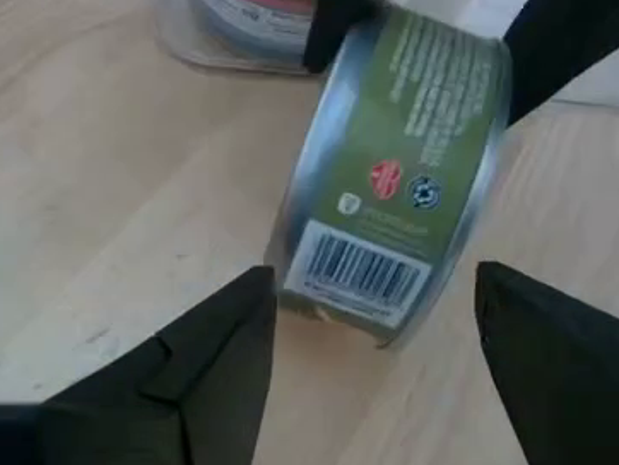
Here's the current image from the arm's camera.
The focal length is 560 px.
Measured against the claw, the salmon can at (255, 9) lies left.
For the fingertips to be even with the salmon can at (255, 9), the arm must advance 93 mm.
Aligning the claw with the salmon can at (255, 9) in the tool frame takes 32 mm left and 47 mm up.
